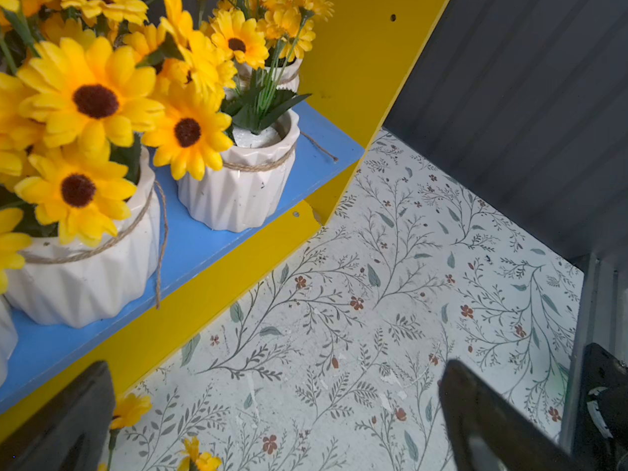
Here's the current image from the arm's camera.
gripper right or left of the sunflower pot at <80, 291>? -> right
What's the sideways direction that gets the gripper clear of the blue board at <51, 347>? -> right
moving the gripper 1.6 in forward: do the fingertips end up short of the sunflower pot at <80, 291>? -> yes
